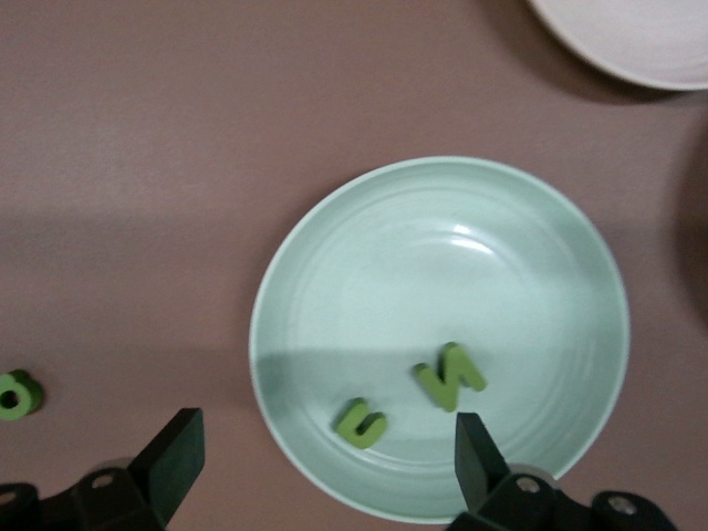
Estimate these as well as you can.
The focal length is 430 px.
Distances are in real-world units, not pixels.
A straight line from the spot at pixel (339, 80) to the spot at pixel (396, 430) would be 0.199 metres long.
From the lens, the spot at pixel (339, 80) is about 0.227 metres away.
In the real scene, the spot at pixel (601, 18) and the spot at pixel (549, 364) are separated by 0.187 metres, point to point.
